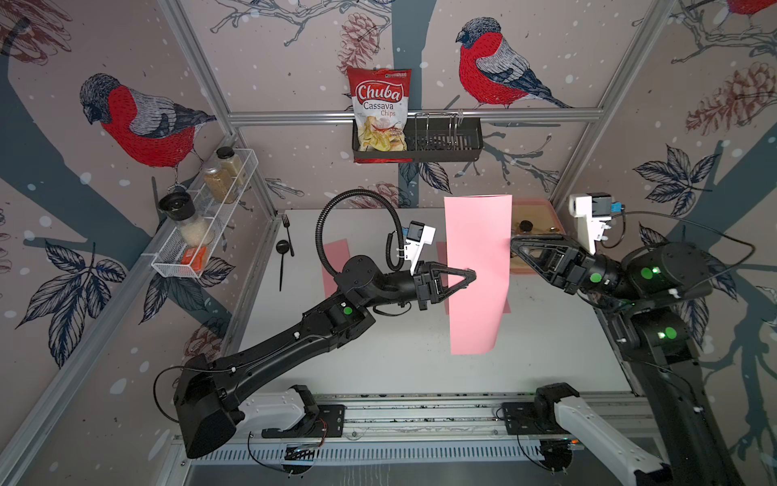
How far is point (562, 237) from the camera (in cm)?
47.2
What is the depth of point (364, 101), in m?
0.84
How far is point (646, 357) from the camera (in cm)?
39.7
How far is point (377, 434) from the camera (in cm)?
73.5
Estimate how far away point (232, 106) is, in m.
0.94
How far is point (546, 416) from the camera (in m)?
0.67
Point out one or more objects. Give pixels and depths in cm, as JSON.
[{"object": "pink paper sheet", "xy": [334, 253], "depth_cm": 110.3}, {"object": "small red packet", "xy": [196, 258], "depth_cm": 64.5}, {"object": "Chuba cassava chips bag", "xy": [380, 98], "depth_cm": 83.2}, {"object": "spice jar silver lid", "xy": [219, 182], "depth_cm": 76.6}, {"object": "aluminium base rail", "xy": [408, 418], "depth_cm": 76.3}, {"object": "black fork", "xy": [287, 223], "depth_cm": 119.4}]
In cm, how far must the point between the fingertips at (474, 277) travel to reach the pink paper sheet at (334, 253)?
69.2
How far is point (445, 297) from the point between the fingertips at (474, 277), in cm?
6.2
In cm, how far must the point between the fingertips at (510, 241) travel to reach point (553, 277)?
8.0
